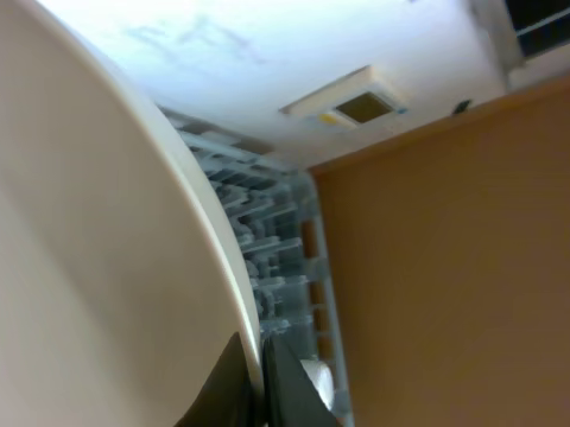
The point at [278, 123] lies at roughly 22.2 in from the camera.
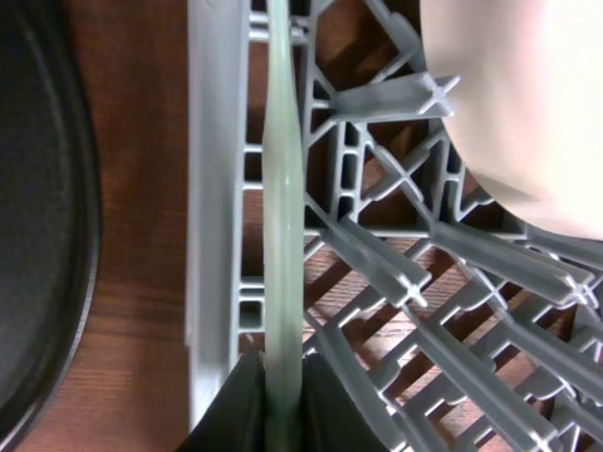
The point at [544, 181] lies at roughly 5.2 in from the camera.
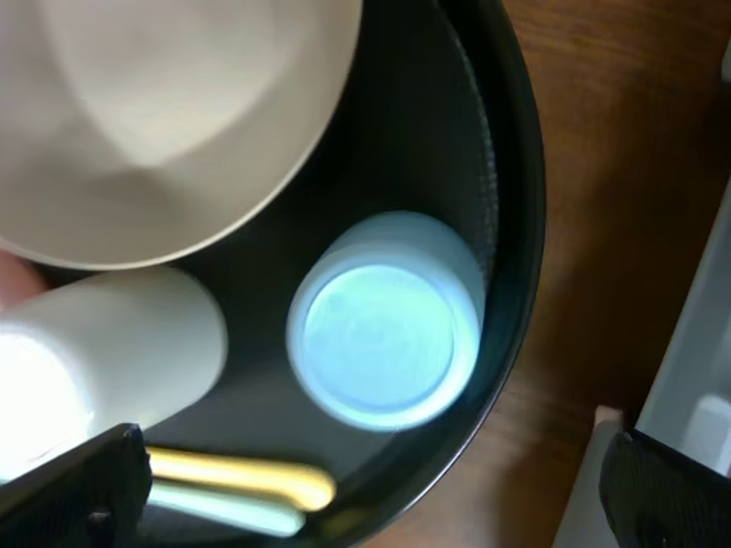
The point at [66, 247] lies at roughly 7.7 in from the camera.
